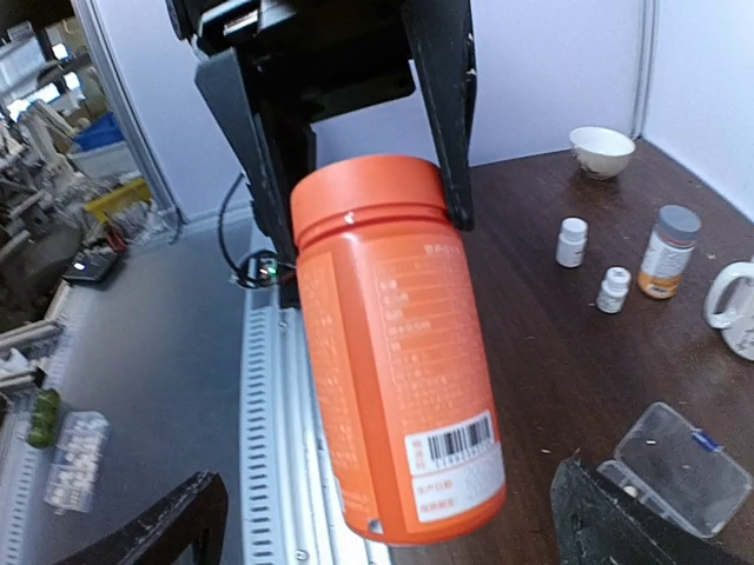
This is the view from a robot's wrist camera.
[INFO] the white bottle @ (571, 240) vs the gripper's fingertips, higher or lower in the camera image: higher
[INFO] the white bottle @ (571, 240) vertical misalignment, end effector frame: 5.1 centimeters down
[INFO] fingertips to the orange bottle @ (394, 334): 4.1 centimeters
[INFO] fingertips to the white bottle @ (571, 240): 44.2 centimeters
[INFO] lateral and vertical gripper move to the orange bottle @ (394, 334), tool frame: 0.1 centimeters to the right, then 3.6 centimeters up
